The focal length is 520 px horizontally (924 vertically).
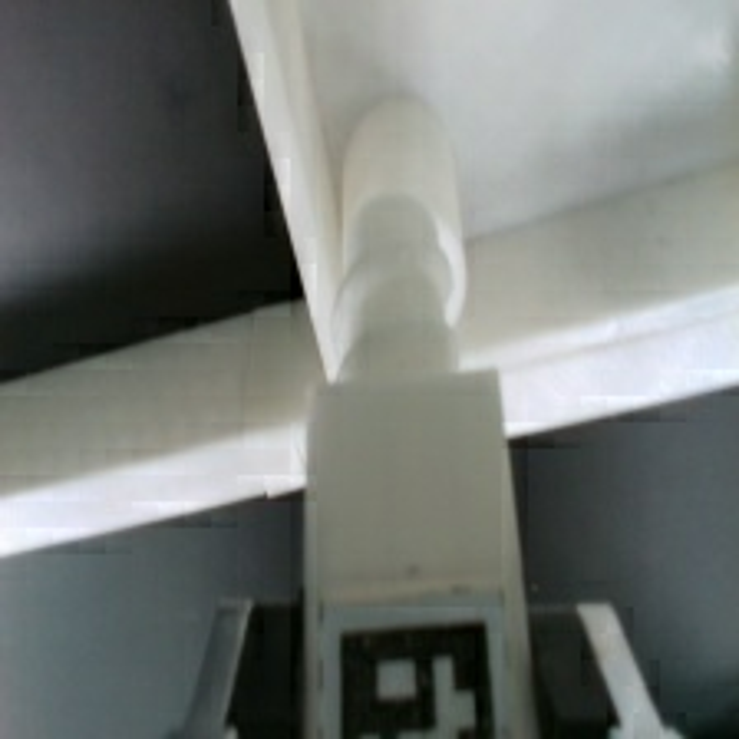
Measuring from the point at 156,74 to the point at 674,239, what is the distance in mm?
156

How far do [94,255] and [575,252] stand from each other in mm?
159

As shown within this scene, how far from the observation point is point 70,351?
0.194 metres

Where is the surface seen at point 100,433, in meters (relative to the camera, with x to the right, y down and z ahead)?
(-0.095, 0.014, 0.182)

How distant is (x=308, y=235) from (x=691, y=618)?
11.33 inches

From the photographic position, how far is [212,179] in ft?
0.538

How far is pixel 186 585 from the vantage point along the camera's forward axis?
267 millimetres

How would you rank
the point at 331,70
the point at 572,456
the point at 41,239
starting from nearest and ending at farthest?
1. the point at 331,70
2. the point at 41,239
3. the point at 572,456

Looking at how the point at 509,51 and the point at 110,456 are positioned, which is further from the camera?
the point at 110,456

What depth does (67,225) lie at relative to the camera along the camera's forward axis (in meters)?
0.171

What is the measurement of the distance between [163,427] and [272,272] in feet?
0.155

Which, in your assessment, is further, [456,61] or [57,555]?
[57,555]

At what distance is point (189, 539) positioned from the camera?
0.252m

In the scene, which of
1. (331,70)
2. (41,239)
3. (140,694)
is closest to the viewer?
(331,70)

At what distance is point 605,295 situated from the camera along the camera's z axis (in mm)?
160

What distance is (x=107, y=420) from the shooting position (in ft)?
0.600

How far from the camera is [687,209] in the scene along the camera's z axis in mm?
163

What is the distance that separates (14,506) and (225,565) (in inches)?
3.87

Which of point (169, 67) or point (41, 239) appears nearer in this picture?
point (169, 67)

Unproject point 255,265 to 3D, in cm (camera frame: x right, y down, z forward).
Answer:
(-4.1, -1.9, 17.9)

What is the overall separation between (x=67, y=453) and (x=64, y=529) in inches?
0.66

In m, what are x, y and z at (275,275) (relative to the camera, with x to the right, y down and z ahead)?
(-0.035, -0.017, 0.181)

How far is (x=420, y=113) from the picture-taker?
142 mm
